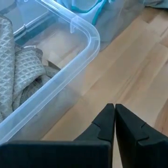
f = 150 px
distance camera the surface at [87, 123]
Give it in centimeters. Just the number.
26.7
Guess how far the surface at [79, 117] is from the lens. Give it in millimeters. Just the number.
273
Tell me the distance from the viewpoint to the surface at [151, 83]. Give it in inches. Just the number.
12.0
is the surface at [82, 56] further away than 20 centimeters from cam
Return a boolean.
False
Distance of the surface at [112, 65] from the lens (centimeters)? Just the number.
32.6
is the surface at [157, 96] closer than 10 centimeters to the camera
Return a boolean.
False
